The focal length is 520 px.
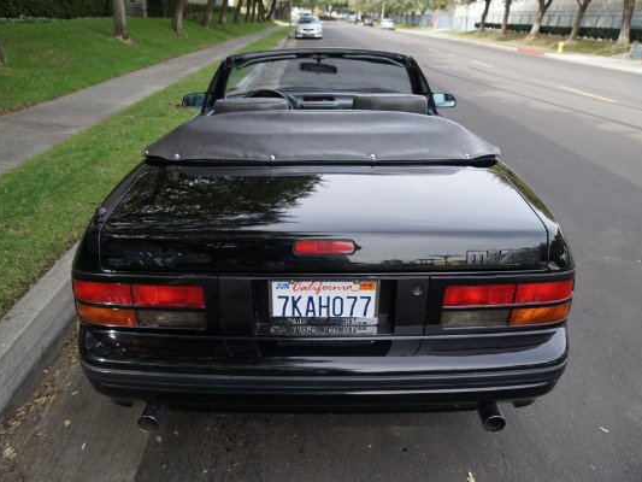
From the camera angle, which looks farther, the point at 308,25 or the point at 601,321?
the point at 308,25

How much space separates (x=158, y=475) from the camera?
2143mm

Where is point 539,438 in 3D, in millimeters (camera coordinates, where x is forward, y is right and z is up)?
(2400, 1006, -909)

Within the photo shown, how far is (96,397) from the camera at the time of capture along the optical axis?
2.61 meters

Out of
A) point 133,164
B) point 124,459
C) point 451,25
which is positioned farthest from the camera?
point 451,25

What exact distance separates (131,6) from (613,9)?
35064 millimetres

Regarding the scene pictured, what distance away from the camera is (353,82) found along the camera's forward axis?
14021 millimetres

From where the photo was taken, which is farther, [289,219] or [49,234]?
[49,234]

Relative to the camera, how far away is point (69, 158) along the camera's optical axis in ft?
19.2

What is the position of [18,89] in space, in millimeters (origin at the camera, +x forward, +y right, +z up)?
(9344, -5460, 2730)

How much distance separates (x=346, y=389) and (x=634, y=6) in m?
35.2

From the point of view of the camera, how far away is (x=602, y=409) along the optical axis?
260cm

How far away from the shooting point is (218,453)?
7.38 feet

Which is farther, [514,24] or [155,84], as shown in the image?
[514,24]

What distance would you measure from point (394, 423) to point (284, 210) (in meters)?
1.21

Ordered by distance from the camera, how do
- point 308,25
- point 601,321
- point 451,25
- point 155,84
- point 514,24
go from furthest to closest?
point 451,25
point 514,24
point 308,25
point 155,84
point 601,321

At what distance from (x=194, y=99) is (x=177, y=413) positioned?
7.34 feet

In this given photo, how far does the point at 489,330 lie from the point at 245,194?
1.07m

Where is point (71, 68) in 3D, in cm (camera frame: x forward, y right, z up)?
(1194, -575, 399)

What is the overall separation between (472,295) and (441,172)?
0.73 metres

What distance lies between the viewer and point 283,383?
6.09ft

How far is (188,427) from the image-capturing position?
94.7 inches

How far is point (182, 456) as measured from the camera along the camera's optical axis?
2239mm
